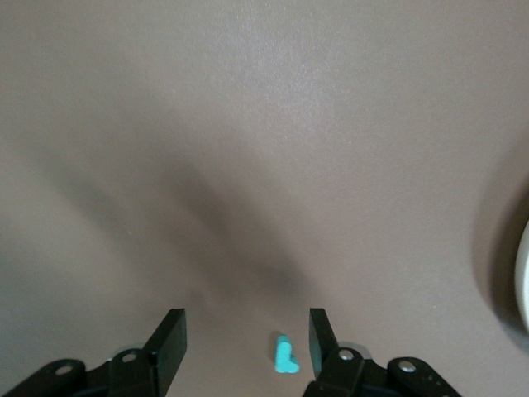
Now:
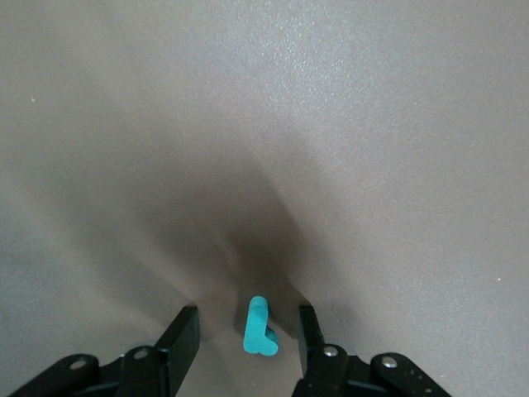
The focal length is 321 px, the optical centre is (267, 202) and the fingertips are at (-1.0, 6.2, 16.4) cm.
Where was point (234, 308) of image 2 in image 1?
[266, 344]
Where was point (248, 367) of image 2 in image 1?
[279, 381]
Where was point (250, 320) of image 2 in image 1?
[278, 352]
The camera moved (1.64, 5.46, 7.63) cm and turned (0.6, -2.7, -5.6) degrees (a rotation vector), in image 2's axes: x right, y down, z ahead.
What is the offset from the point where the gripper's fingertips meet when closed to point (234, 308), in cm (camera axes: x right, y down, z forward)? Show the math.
Match in image 1: (266, 344)
Lens distortion: small
With the camera's turn undone = (266, 344) rotated by (-0.6, 2.7, 5.6) degrees = (267, 348)
Parallax in y = 348 − 308 = 40 px
Pixels from centre = 348 − 202 = 146 px
Depth = (focal length × move down − pixels from centre × move ahead) / parallax = (321 × 5.46 − 146 × 7.63) / 40 = (1752.66 − 1113.98) / 40 = 638.68 / 40 = 16.0 cm
Right of the camera = (x − centre x) × depth / focal length = (234 − 267) × 16.0 / 321 = -1.6 cm
Down from the camera = (y − centre y) × depth / focal length = (308 − 202) × 16.0 / 321 = 5.3 cm
From the fingertips = (right, down, depth) − fingertips = (-1.6, 5.3, 16.0) − (-1.0, 6.2, 16.4) = (-0.6, -0.9, -0.4) cm
Between the fingers? yes
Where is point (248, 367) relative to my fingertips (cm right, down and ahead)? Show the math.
Match in image 1: (279, 381)
Lens distortion: small
With the camera's turn undone = (279, 381) rotated by (-0.6, 2.7, 5.6) degrees = (276, 387)
Parallax in x = 276 − 248 = 28 px
Pixels from centre = 276 − 267 = 9 px
Depth = (focal length × move right − pixels from centre × move ahead) / parallax = (321 × 1.64 − 9 × 7.63) / 28 = (526.44 − 68.67) / 28 = 457.77 / 28 = 16.3 cm
Right of the camera = (x − centre x) × depth / focal length = (248 − 267) × 16.3 / 321 = -1.0 cm
Down from the camera = (y − centre y) × depth / focal length = (367 − 202) × 16.3 / 321 = 8.4 cm
From the fingertips = (right, down, depth) − fingertips = (-1.0, 8.4, 16.3) − (-1.0, 6.2, 16.4) = (0.0, 2.2, -0.1) cm
Between the fingers? no
